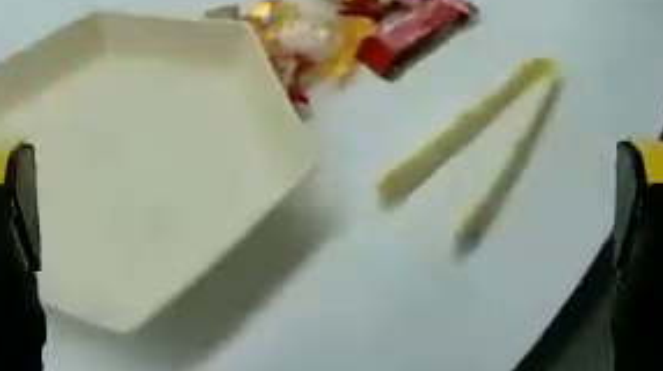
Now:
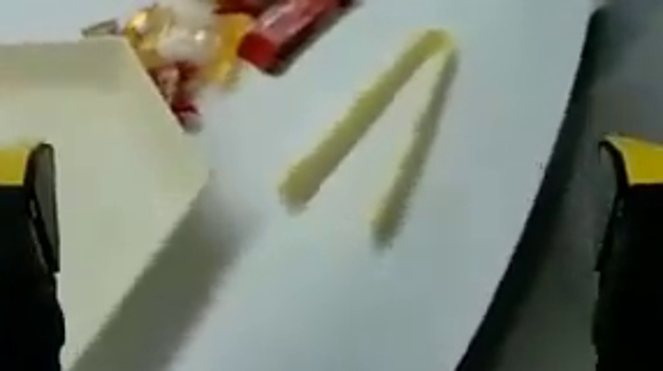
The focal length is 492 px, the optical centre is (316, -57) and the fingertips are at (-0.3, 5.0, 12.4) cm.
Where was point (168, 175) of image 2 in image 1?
[277, 156]
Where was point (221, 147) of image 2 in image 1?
[327, 140]
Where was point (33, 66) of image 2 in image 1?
[152, 38]
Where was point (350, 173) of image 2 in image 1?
[445, 182]
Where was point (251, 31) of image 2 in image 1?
[371, 34]
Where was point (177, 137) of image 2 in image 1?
[291, 122]
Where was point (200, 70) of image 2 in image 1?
[317, 66]
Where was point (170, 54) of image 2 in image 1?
[291, 46]
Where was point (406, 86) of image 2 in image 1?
[509, 108]
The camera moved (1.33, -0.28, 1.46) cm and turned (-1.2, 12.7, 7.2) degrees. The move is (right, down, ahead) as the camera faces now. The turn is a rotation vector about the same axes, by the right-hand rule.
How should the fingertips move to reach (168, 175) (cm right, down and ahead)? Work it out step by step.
In image 1: (277, 156)
Lens distortion: too large to triangulate
Depth ≈ 21.7 cm
Right of the camera ≈ -7.4 cm
Down from the camera ≈ 11.5 cm
From the fingertips = (right, down, depth) - fingertips = (-7.4, 11.5, 21.7) - (-0.3, 5.0, 12.4) = (-7.1, 6.5, 9.3) cm
Between the fingers? no
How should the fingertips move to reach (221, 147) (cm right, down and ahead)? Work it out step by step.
In image 1: (327, 140)
Lens distortion: too large to triangulate
Depth ≈ 24.3 cm
Right of the camera ≈ -5.1 cm
Down from the camera ≈ 10.9 cm
From the fingertips = (right, down, depth) - fingertips = (-5.1, 10.9, 24.3) - (-0.3, 5.0, 12.4) = (-4.8, 5.9, 11.9) cm
Between the fingers? no
